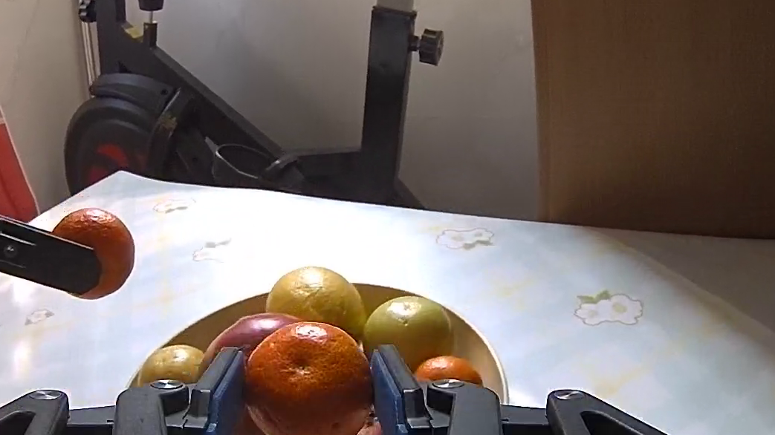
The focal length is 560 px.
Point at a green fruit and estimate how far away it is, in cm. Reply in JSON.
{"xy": [409, 327], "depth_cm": 26.9}
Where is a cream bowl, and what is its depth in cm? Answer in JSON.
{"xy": [472, 331], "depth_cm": 27.9}
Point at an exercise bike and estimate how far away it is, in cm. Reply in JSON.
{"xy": [200, 112], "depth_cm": 100.4}
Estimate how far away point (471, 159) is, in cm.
109.5
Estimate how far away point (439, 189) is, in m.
1.16
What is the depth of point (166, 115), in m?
1.00
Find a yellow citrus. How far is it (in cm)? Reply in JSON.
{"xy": [316, 298], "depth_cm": 28.7}
